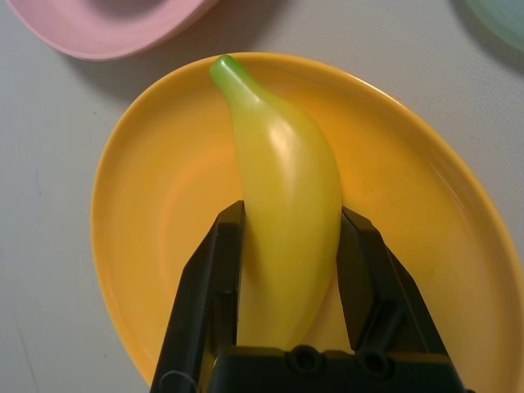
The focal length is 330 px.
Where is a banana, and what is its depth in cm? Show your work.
Location: (288, 179)
Opposite edges: (244, 203), (341, 193)
Apparent size = √((341 - 244)² + (203 - 193)²) = 98 px
Physical size ≈ 3.4 cm
Depth = focal length × physical size / apparent size = 330 × 3.4 / 98 = 11.4 cm
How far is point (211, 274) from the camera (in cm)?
8.3
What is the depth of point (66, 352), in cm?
28.1
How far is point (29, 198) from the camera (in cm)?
25.6
